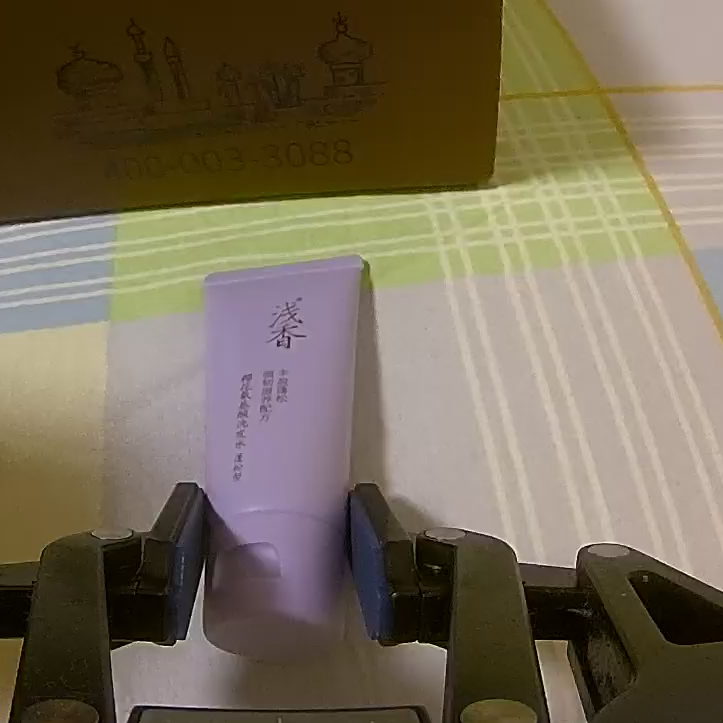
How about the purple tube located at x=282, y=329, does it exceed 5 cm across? no
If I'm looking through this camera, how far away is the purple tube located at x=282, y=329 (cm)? 16.6 cm
